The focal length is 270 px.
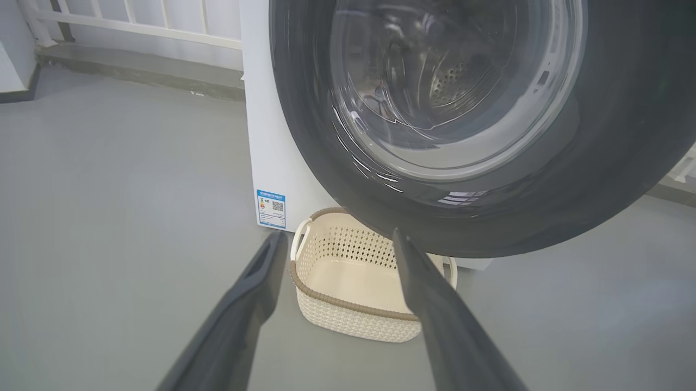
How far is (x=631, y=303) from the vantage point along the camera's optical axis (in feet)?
2.108

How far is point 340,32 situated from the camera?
374 millimetres

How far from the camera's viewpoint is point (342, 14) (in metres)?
0.360

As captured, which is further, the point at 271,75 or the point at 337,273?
the point at 337,273

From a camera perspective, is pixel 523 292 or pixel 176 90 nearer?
pixel 523 292

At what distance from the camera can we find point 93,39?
1.091 metres

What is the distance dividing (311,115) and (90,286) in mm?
506

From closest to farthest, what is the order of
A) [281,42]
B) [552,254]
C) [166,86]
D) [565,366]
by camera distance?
[281,42], [565,366], [552,254], [166,86]

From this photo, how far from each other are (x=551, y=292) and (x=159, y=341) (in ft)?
2.703

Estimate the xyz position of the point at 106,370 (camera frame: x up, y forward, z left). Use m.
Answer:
(-0.266, 0.373, 0.356)

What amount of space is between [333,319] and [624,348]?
646 millimetres

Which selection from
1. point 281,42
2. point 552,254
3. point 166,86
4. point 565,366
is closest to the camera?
point 281,42

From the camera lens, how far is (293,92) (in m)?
0.395

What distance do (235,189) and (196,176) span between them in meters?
0.128

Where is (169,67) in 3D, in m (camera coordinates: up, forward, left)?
(0.519, 1.088, 0.745)

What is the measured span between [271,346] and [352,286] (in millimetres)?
191

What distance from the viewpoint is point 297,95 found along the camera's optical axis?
1.307ft

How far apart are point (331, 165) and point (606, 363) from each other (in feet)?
2.214

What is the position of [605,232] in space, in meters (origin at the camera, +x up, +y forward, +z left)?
(-0.143, 0.878, -0.882)

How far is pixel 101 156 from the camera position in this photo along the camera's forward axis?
0.745 metres

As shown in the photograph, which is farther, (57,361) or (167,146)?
(167,146)

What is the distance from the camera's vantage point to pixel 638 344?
0.550 metres

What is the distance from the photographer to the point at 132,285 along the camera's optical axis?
0.480m
